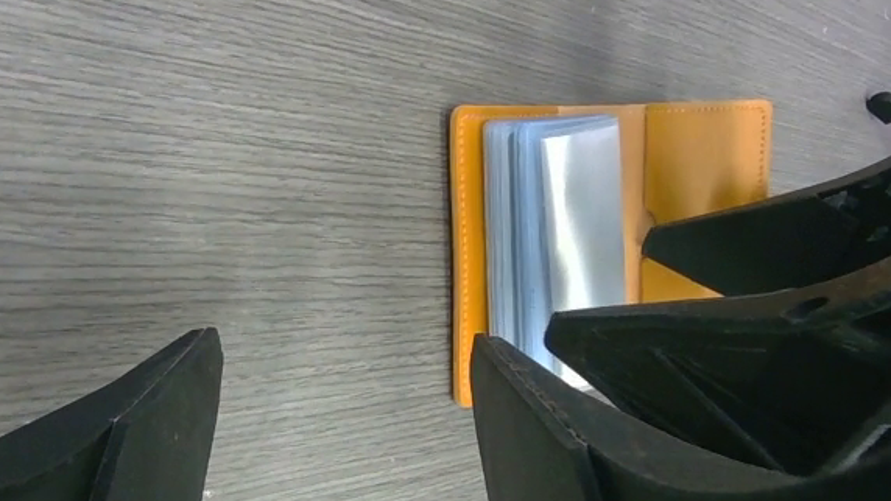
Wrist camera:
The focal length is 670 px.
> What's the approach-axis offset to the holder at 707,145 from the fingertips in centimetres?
~13.1 cm
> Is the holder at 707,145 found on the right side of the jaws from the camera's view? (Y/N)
Y
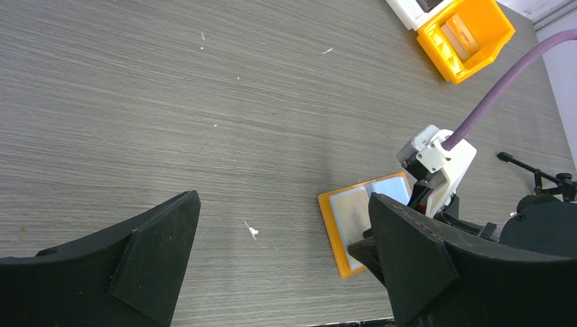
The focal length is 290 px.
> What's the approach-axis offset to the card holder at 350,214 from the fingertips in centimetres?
~10.5 cm
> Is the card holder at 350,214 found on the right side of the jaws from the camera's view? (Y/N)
Y
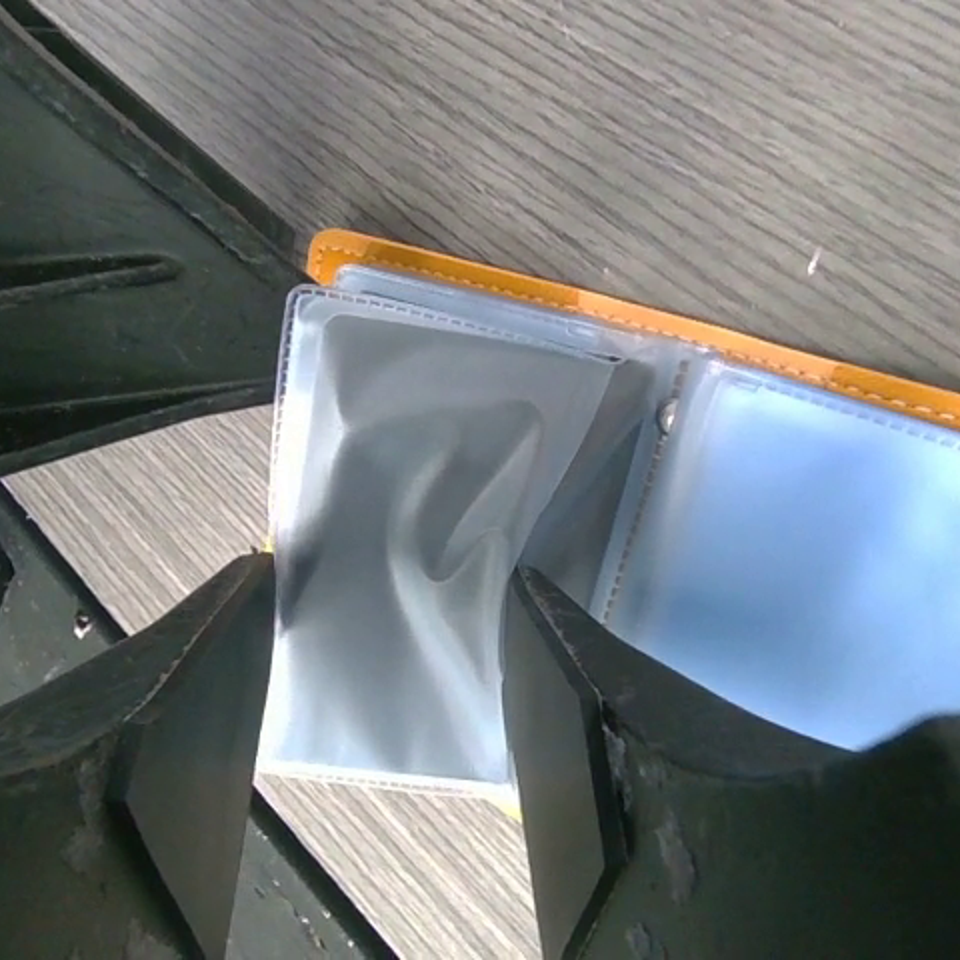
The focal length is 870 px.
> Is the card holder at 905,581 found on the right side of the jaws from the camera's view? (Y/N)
Y
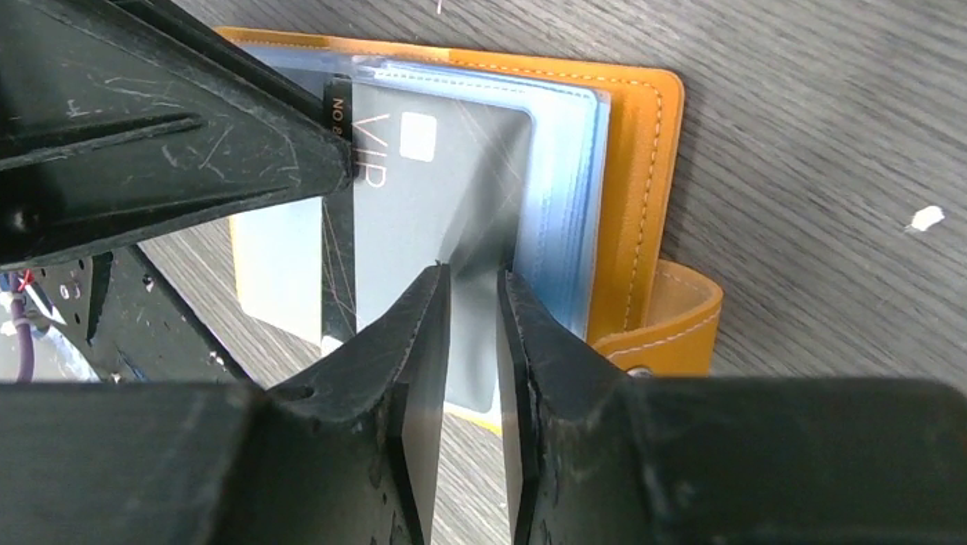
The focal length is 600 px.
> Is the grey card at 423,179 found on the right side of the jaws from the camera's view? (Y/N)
N
